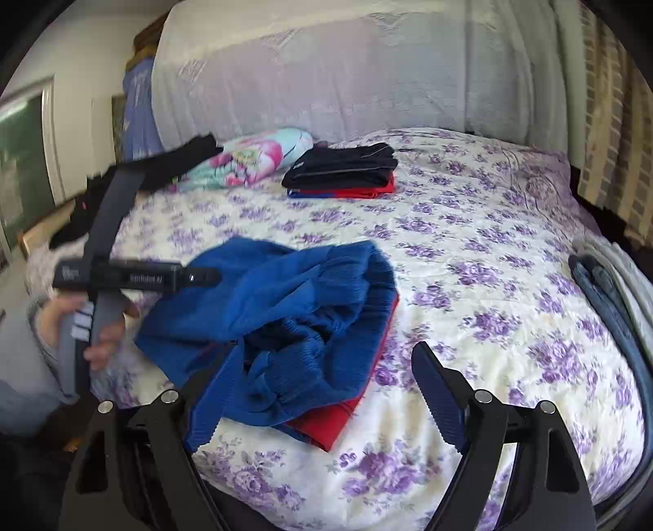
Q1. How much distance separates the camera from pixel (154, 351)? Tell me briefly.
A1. I'd say 177 millimetres.

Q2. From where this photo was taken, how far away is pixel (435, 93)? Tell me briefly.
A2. Roughly 633 millimetres.

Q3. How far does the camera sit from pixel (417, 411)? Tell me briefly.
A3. It's roughly 156 millimetres from the lens.

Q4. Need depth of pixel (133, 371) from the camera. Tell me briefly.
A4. I'd say 186 millimetres.

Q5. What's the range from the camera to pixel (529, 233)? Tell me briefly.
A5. About 390 millimetres.

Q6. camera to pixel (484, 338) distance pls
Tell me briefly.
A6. Pixel (484, 338) sits about 203 millimetres away.

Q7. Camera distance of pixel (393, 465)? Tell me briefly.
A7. Estimated at 130 millimetres.

